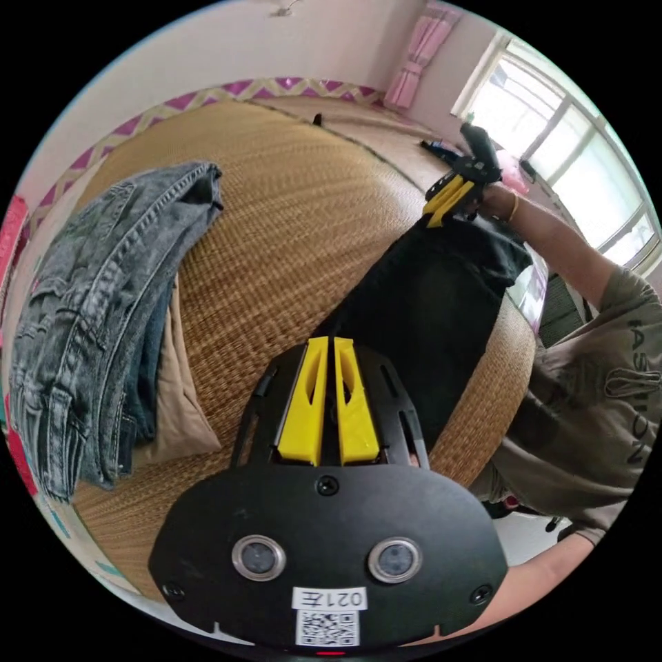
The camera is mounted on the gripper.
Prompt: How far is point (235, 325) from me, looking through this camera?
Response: 196 mm

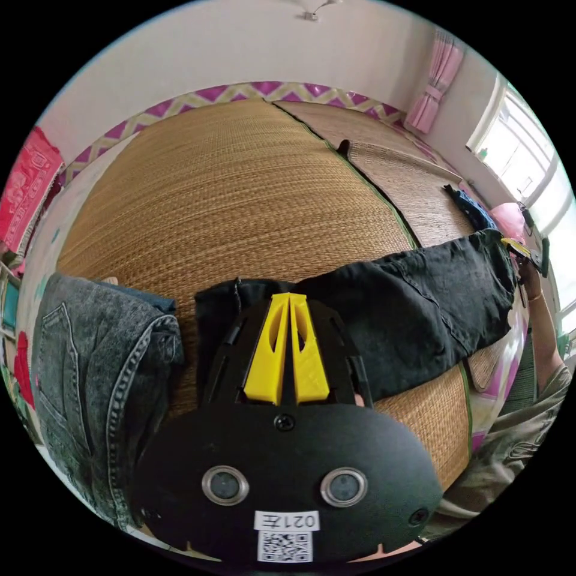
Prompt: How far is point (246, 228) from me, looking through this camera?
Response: 247 mm

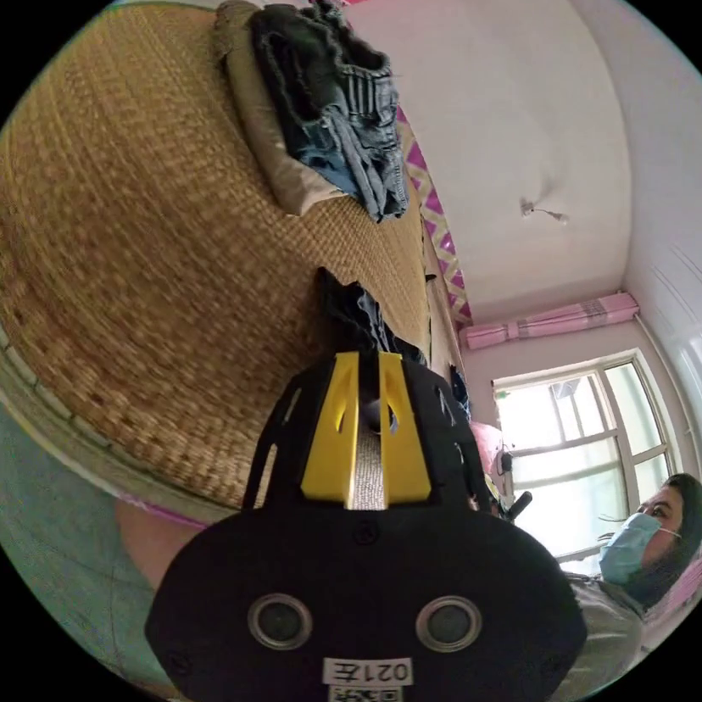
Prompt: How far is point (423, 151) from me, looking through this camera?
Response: 1486 mm

